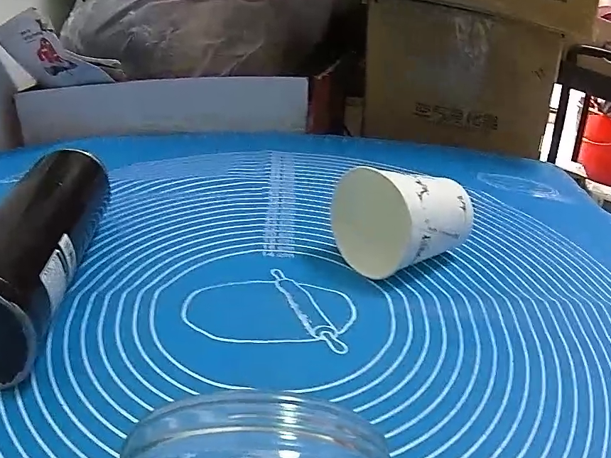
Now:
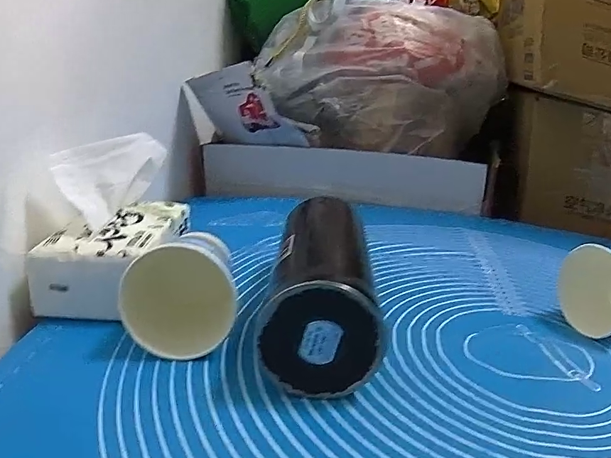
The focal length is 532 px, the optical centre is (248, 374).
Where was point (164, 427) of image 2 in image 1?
out of view
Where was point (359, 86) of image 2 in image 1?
[169, 9]
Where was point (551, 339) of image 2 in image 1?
[309, 285]
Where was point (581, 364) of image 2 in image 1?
[337, 317]
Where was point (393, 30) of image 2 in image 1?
out of view
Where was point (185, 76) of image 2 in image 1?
out of view
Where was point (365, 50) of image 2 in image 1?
out of view
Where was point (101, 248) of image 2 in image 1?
out of view
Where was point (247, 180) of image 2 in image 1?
[57, 123]
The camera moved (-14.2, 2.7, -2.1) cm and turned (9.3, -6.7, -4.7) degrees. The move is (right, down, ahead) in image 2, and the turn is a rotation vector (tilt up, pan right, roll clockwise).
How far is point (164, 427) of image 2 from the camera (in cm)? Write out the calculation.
In image 1: out of view, so can't triangulate
Depth ≈ 26.6 cm
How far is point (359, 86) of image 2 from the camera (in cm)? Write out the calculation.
In image 1: (169, 9)
Lens distortion: too large to triangulate
Depth ≈ 61.7 cm
